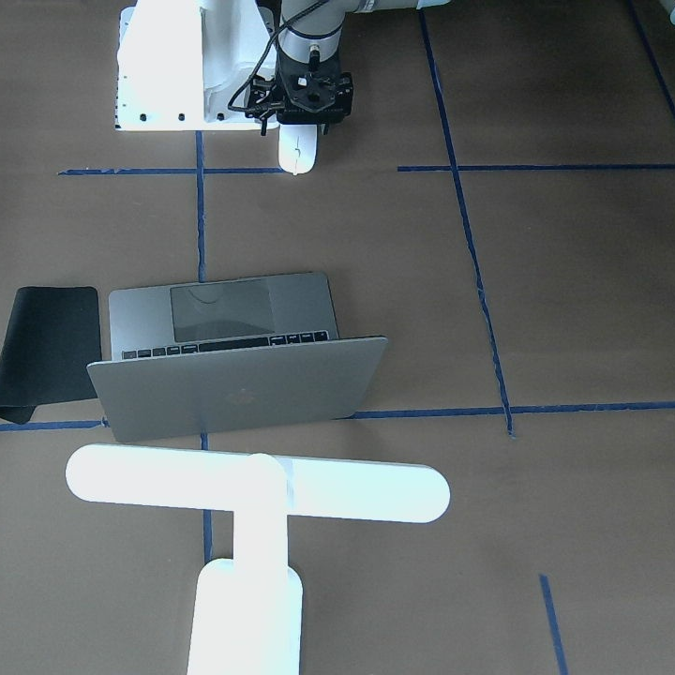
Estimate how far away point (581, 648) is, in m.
0.745
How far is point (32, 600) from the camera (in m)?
0.739
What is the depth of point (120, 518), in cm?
78.1
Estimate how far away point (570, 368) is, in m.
0.886
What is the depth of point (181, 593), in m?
0.751
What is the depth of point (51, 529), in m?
0.775
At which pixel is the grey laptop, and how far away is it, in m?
(229, 358), 0.653 m
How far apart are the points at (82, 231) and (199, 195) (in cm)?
18.0
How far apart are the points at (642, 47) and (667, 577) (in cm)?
90.9
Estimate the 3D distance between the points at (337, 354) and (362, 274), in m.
0.293
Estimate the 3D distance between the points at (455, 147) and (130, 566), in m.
0.796
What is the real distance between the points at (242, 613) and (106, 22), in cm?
104.3
